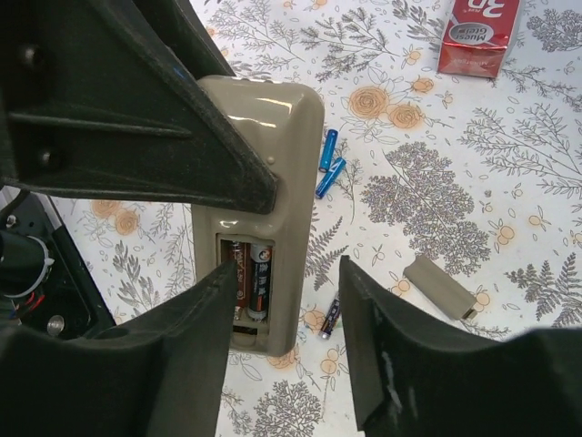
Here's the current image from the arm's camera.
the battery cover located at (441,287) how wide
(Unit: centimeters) About 2.5 cm.
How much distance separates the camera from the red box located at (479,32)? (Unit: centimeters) About 31.8 cm.
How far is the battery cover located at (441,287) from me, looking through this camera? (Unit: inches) About 11.4 in.
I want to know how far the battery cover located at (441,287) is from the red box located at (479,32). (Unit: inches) About 9.1 in.
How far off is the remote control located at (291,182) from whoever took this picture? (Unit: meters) About 0.127 m.
